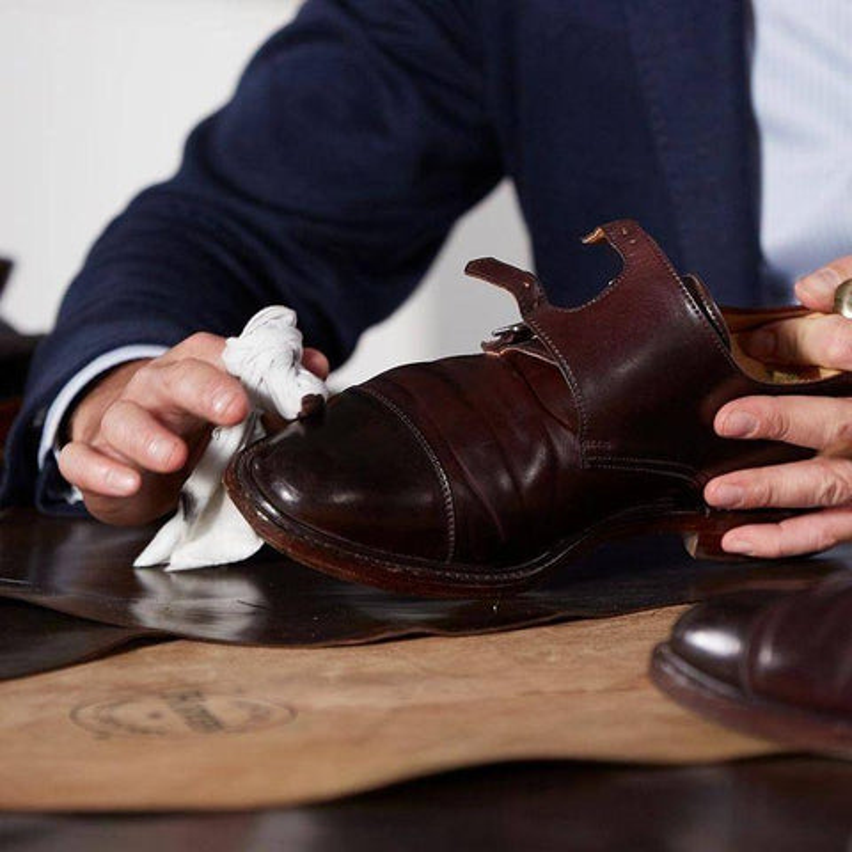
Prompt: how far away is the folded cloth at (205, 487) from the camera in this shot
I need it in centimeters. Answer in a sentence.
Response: The z-distance from the camera to the folded cloth at (205, 487) is 106.2 centimeters.

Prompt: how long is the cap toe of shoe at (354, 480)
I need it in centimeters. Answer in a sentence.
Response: Based on the photo, the length of the cap toe of shoe at (354, 480) is estimated at 8.5 centimeters.

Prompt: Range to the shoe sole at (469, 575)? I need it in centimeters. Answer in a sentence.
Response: In camera coordinates, the shoe sole at (469, 575) has a depth of 96.2 centimeters.

